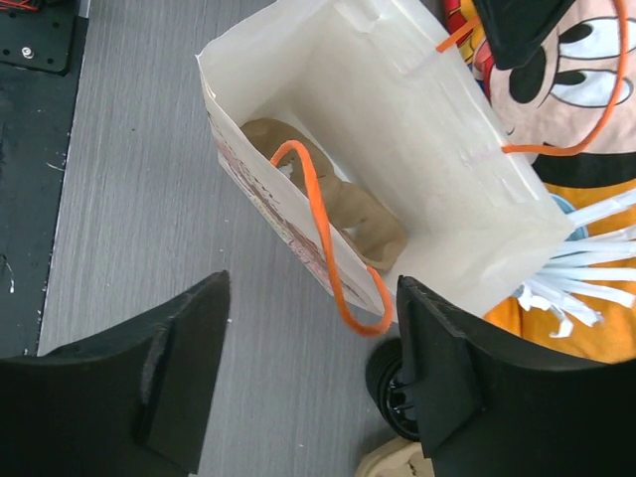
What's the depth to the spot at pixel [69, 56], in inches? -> 16.4 inches, roughly.
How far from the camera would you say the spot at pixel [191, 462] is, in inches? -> Its depth is about 4.1 inches.
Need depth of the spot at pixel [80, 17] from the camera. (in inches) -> 16.7 inches or so.
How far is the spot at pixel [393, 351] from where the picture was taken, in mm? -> Close to 445 millimetres.
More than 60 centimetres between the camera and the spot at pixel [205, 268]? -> No
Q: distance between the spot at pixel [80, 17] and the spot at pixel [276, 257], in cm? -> Just about 34.3 centimetres.
